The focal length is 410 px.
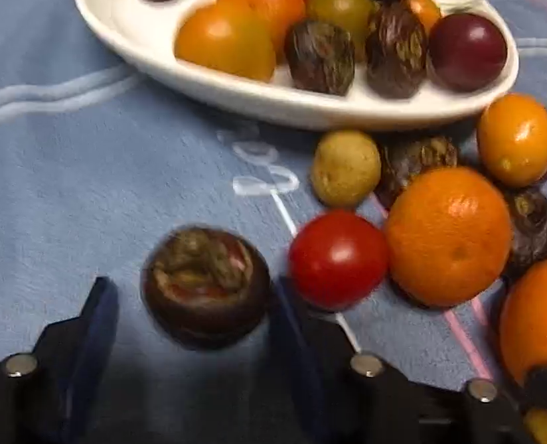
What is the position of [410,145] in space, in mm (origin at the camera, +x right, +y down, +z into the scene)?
(53, -28, 148)

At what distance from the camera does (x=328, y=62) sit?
0.492 feet

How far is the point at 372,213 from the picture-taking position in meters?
0.15

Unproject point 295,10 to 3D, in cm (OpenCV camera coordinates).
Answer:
(1.3, -9.1, 16.2)

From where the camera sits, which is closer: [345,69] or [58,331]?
[58,331]

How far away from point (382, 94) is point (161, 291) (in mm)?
131

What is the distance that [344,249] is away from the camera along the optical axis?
4.46 inches

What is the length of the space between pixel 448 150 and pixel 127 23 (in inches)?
6.53

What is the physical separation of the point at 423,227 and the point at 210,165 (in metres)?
0.08

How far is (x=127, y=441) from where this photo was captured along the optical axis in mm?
96

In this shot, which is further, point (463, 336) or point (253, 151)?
point (253, 151)

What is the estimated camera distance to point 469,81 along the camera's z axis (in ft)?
0.57

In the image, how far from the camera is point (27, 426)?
58mm

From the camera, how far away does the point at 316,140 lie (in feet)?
0.55

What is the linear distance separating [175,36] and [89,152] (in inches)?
2.22

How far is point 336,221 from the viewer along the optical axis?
11.9cm

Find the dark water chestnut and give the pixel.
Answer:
(206,293)

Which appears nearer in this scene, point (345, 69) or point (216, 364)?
point (216, 364)
